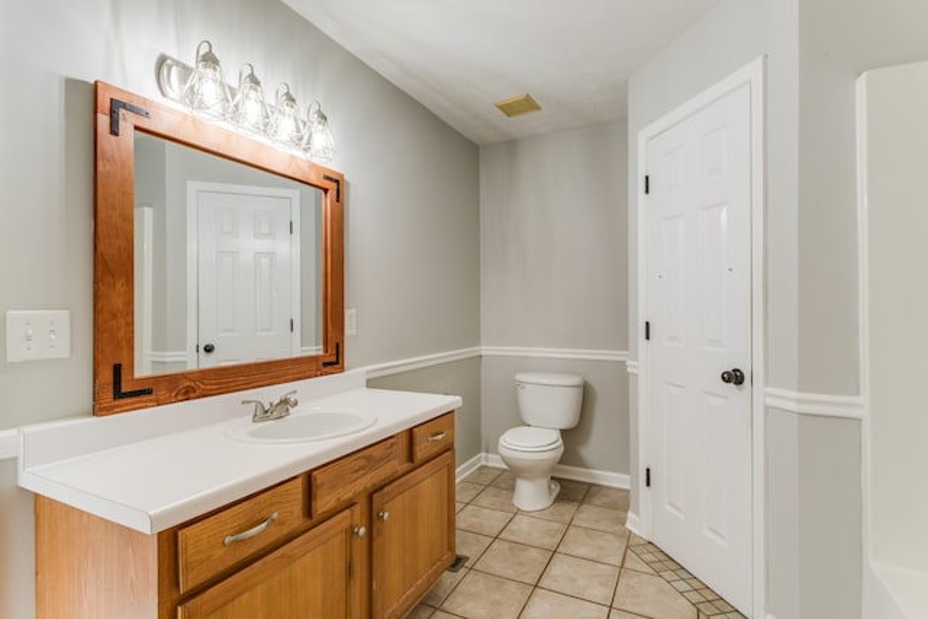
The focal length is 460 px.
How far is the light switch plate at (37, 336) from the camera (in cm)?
113.6
